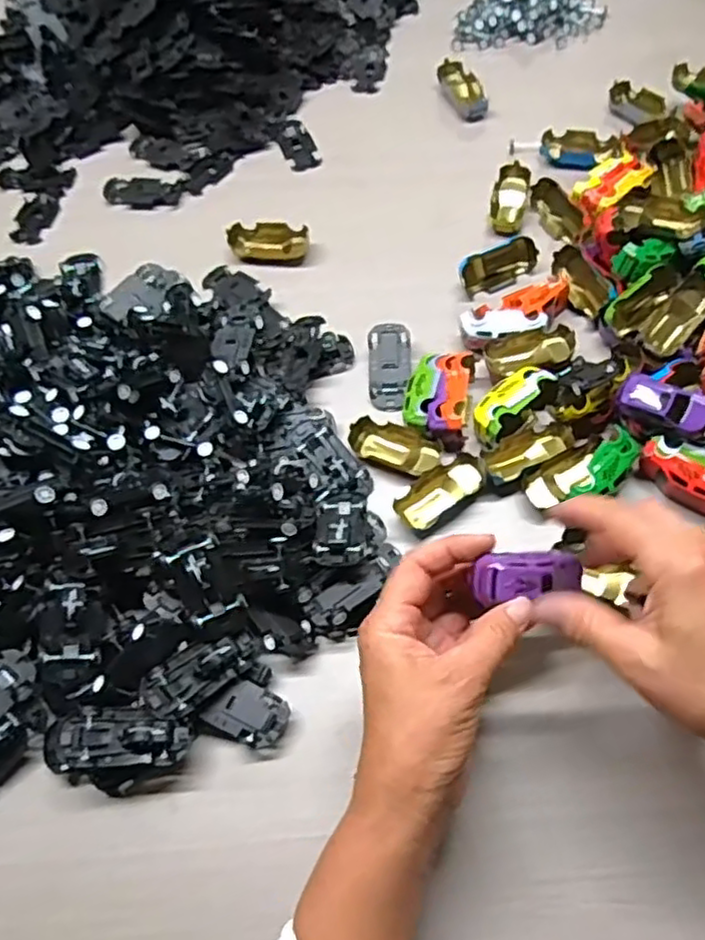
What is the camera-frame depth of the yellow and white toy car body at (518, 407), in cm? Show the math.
Opposite edges: (477, 440), (555, 374)
True size parallel to the image plane ~ 7.1 cm
Size in the image = sqrt((555 - 477)**2 + (440 - 374)**2) = 102 px
Focal length ~ 680 px
Distance = focal length * true size / size in the image = 680 * 7.1 / 102 = 47.3 cm
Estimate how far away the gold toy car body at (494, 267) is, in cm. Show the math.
Opposite edges: (461, 282), (538, 251)
True size parallel to the image plane ~ 6.5 cm
Size in the image = sqrt((538 - 461)**2 + (282 - 251)**2) = 83 px
Distance = focal length * true size / size in the image = 680 * 6.5 / 83 = 53.3 cm
